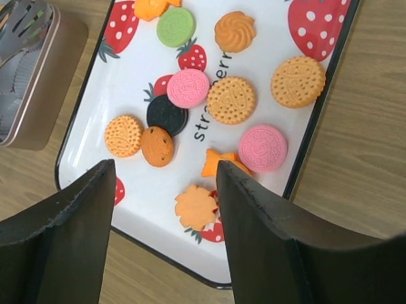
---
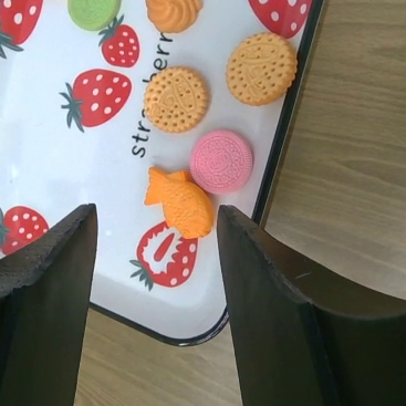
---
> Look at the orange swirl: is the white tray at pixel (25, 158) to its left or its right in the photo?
left
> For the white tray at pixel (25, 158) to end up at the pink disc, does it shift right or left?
right
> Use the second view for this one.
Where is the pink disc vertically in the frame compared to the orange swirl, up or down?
down
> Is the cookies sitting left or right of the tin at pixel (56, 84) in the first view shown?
right
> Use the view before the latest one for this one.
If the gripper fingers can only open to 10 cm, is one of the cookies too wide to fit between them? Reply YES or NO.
NO
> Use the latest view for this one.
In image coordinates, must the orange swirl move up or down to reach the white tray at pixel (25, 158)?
down
